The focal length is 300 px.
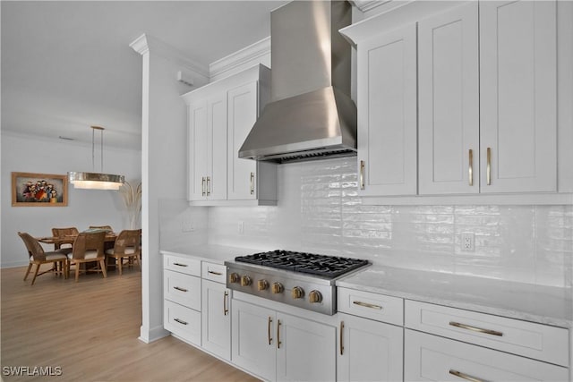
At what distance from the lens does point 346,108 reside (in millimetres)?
2104

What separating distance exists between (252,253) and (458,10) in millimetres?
2391

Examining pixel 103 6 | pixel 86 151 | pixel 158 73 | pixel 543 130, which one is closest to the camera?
pixel 543 130

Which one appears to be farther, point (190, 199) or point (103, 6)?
point (190, 199)

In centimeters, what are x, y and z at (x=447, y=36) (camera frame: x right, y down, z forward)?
(90, -87, 171)

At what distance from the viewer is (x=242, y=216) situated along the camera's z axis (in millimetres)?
3135

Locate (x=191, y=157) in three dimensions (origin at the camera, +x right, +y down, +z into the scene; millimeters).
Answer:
(-999, -357, 3193)

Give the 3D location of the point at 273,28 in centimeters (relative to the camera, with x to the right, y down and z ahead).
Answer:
(-10, -132, 246)

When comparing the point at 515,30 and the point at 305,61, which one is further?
the point at 305,61

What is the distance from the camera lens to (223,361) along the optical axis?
99.1 inches

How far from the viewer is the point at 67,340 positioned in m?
2.97

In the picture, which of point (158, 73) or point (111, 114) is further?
point (111, 114)

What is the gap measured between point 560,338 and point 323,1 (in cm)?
235

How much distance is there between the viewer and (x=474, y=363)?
137 cm

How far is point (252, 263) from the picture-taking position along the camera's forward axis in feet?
7.29

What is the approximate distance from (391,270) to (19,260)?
789cm

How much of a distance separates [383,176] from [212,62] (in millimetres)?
2446

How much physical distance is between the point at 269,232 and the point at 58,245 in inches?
215

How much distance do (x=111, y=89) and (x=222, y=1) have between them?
2600 mm

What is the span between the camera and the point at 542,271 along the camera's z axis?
5.51 ft

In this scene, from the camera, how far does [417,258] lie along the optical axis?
6.79 ft

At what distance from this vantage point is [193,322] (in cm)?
268

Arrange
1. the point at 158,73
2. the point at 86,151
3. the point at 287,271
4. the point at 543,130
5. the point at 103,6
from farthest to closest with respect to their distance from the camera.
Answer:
the point at 86,151
the point at 158,73
the point at 103,6
the point at 287,271
the point at 543,130
